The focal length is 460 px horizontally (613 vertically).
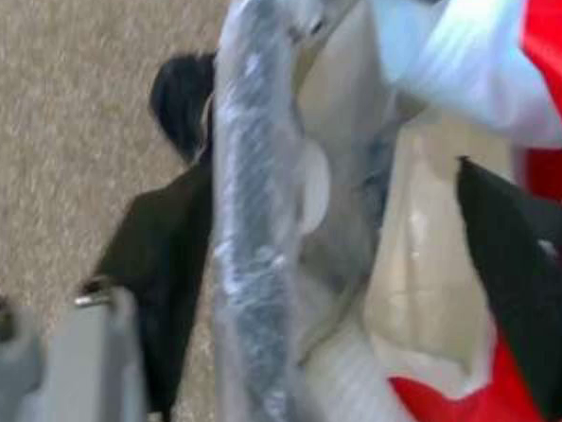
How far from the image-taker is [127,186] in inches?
13.10

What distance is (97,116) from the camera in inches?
13.28

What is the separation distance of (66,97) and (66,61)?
2.2cm

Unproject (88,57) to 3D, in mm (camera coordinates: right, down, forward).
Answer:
(-142, -85, 343)

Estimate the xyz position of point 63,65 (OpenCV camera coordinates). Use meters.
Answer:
(-0.157, -0.079, 0.339)

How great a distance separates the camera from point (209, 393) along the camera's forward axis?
1.053 feet

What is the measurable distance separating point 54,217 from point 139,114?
7.9 centimetres

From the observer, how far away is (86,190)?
32.7cm

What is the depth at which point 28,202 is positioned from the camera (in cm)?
31.9

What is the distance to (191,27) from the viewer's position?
1.187 feet

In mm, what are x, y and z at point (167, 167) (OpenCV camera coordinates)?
(-82, -24, 340)

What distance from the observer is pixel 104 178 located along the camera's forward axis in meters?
0.33

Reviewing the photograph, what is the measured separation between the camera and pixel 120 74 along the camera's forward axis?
1.133 feet

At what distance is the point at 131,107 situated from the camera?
34.3 cm
